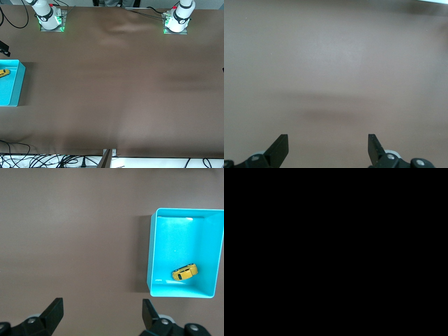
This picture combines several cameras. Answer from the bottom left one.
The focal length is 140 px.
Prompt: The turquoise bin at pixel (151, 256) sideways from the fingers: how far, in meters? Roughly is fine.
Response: 0.16 meters to the right, more or less.

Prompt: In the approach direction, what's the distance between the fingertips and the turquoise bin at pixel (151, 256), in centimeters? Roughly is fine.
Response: 35 centimeters forward.

